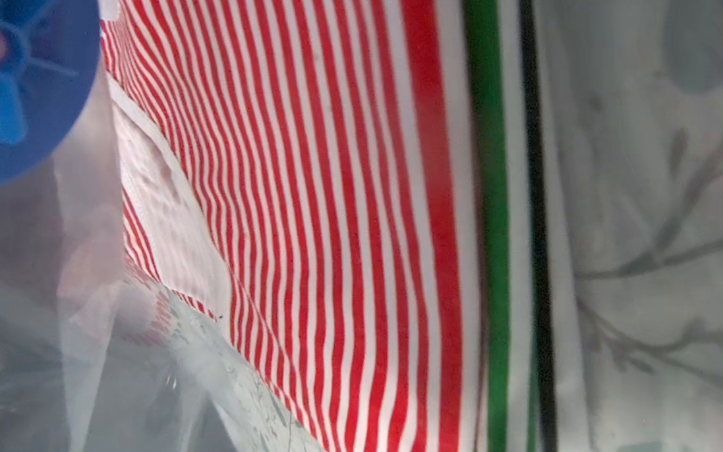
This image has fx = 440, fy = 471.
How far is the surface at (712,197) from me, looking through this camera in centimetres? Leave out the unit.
6.3
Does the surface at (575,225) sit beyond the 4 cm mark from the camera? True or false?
true
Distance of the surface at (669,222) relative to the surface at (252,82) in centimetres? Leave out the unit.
10.9
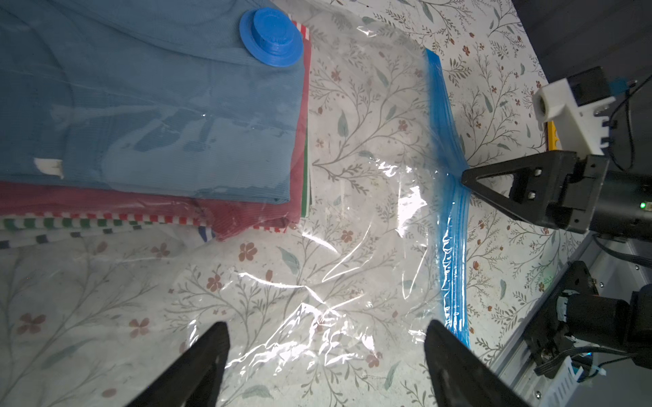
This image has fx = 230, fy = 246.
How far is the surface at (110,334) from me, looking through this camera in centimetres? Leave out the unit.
17.0
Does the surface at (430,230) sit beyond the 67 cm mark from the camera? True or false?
false
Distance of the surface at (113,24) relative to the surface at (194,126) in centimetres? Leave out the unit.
7.7
